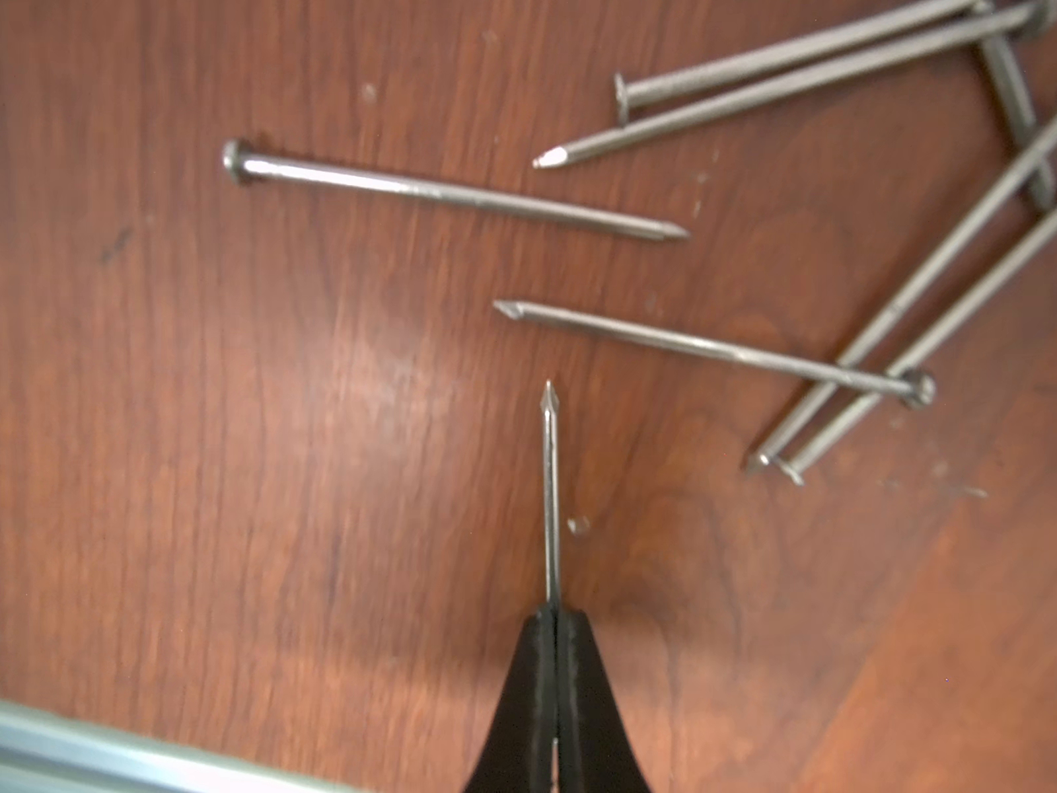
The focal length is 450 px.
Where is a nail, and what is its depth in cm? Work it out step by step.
Position in the image: (911, 386)
Edge pixels: (504, 314), (934, 391)
Size in the image = √((934 - 504)² + (391 - 314)²) = 437 px
Real size ≈ 7.8 cm
Distance from the camera = focal length × real size / size in the image = 450 × 7.8 / 437 = 8.0 cm
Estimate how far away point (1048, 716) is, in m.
0.106
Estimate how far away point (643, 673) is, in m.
0.102
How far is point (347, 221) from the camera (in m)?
0.076
